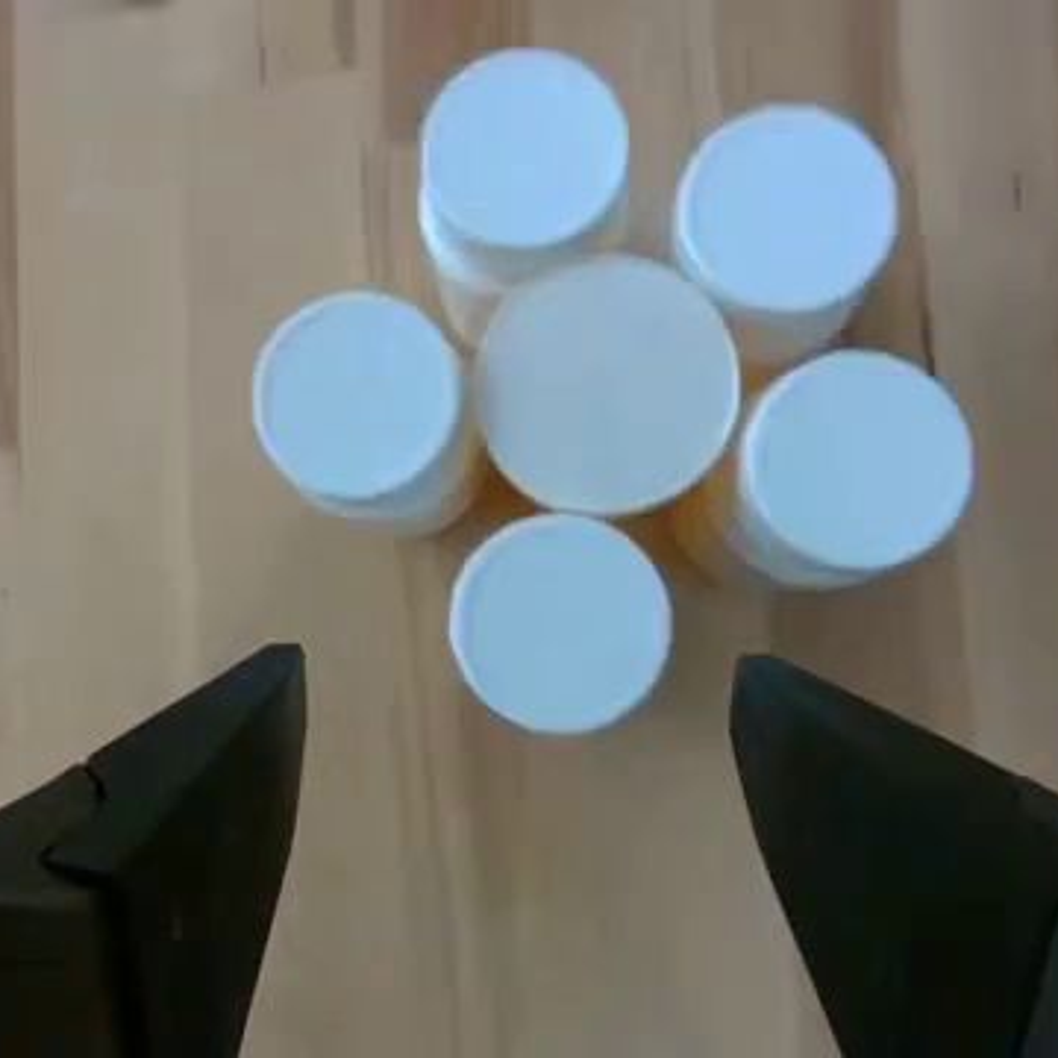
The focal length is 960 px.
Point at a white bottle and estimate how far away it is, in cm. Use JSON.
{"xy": [521, 130], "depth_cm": 16.0}
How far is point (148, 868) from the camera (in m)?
0.06
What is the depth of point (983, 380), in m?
0.22
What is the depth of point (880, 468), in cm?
15.1
